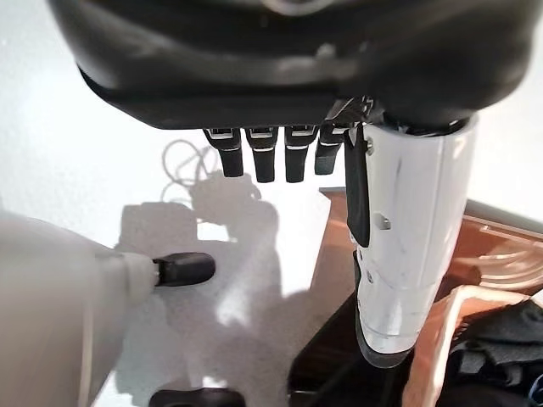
* **the spot at pixel column 495, row 120 z-depth:** 33 inches.
* **the spot at pixel column 209, row 363 depth (from camera):** 22 inches.
* **the spot at pixel column 189, row 394 depth value:** 21 inches.
* **line length the spot at pixel column 269, row 279 to the spot at pixel column 189, row 394:** 10 inches.
* **the spot at pixel column 266, row 227 depth:** 24 inches.
* **the spot at pixel column 16, row 134 z-depth:** 20 inches.
